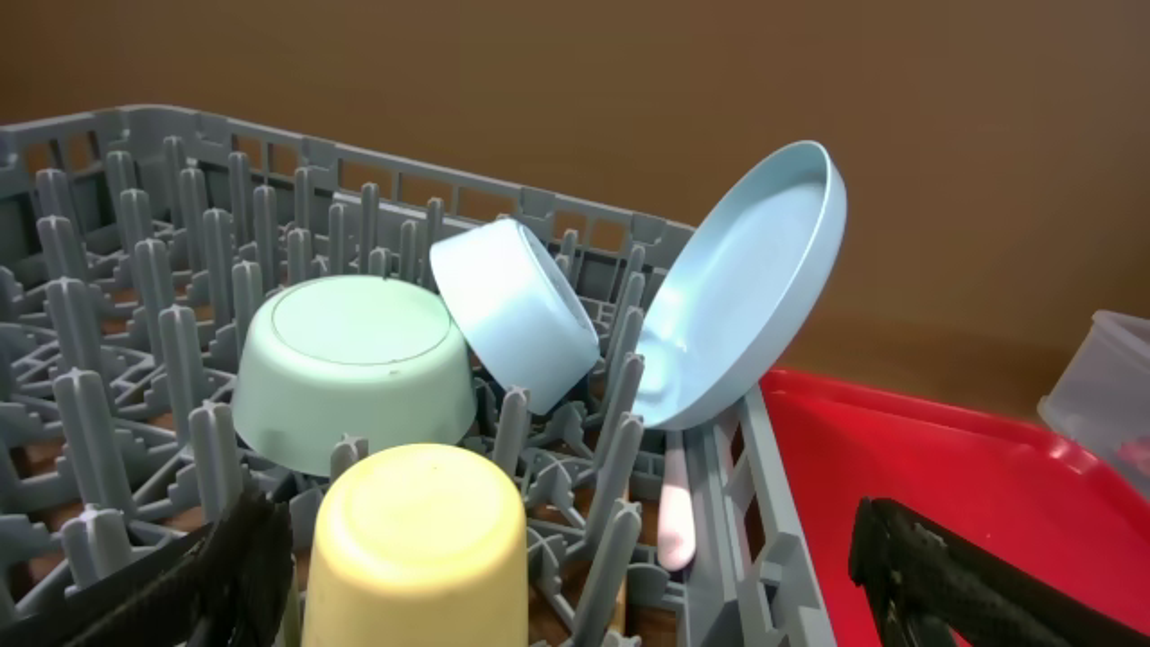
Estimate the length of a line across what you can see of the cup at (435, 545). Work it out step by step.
True span ≈ 5.5 cm
Edge pixels: (313, 545), (525, 545)
Apparent span = 525 − 313 = 212 px
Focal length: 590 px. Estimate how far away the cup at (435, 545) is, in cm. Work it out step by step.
Distance from the camera = focal length × true span / apparent span = 590 × 5.5 / 212 = 15.3 cm
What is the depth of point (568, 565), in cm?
28.2
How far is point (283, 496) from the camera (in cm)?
27.7
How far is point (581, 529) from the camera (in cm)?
29.3
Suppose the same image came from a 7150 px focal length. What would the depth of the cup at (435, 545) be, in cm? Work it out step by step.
Distance from the camera = focal length × true span / apparent span = 7150 × 5.5 / 212 = 185.5 cm
